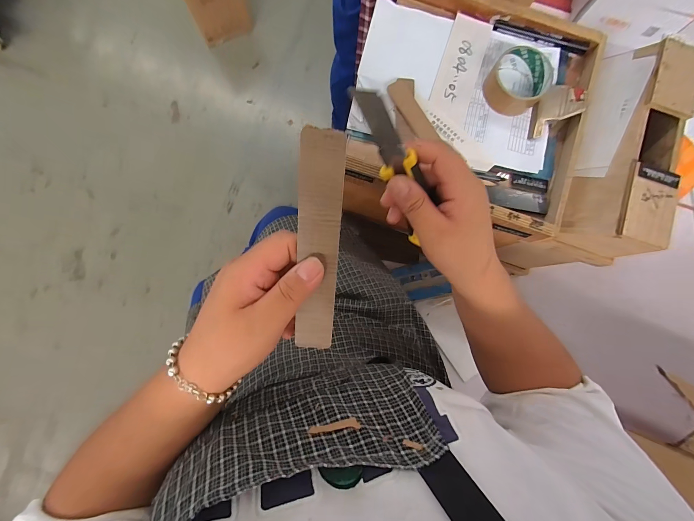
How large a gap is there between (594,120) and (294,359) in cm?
56.6

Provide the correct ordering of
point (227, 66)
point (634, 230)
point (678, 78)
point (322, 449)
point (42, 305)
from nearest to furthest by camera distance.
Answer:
point (322, 449) → point (634, 230) → point (678, 78) → point (42, 305) → point (227, 66)

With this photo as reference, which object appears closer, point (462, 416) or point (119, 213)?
point (462, 416)

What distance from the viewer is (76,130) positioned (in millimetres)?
1410

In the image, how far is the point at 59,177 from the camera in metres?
1.39

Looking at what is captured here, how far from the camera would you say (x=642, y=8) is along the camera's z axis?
70.6cm

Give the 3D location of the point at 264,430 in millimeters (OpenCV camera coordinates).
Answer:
(-64, 131, 228)

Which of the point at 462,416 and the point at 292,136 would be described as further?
the point at 292,136

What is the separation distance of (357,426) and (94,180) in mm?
1747

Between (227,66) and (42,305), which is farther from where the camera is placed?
(227,66)

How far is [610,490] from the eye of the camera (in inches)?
7.80

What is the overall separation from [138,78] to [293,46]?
0.80 metres

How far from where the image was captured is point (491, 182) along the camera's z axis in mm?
444

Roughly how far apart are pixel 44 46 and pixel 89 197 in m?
0.84

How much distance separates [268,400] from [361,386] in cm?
8.2

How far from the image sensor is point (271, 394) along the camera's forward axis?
0.26m

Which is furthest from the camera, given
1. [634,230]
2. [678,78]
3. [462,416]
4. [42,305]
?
[42,305]

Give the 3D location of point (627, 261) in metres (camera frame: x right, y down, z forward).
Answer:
(0.793, 0.003, 0.833)

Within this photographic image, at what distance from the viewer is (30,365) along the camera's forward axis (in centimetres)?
130.1

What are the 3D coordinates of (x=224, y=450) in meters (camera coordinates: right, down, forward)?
(-0.087, 0.135, 0.209)

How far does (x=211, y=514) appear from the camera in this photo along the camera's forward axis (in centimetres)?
18.3

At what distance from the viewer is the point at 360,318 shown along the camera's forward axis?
1.492 ft

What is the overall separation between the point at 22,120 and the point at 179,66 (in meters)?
0.78
